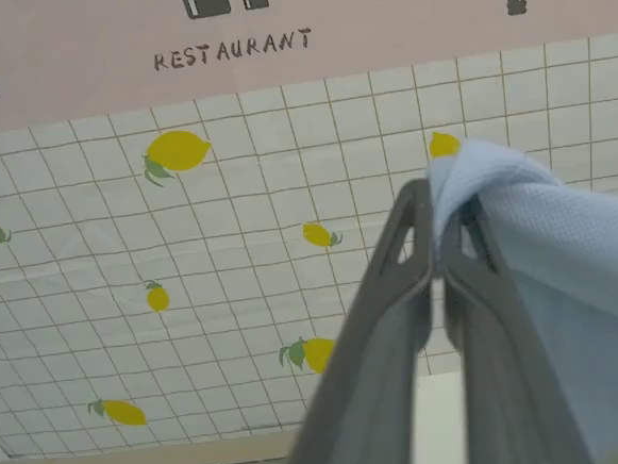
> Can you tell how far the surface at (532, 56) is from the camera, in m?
0.516 m
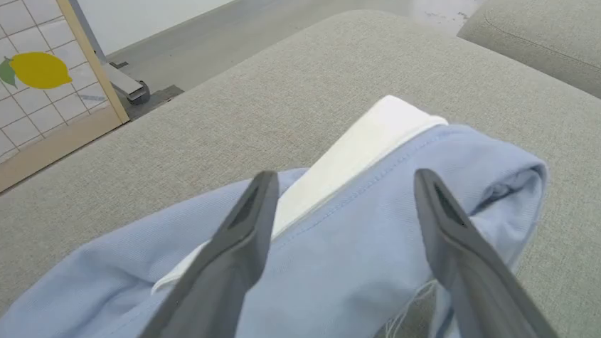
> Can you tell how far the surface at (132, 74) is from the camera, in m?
1.025 m
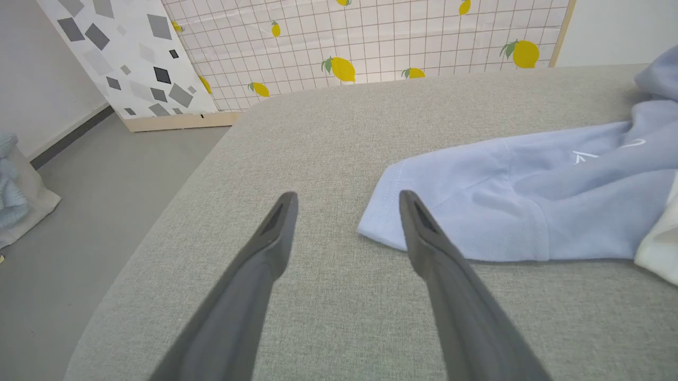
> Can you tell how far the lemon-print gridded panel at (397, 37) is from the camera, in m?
0.820 m
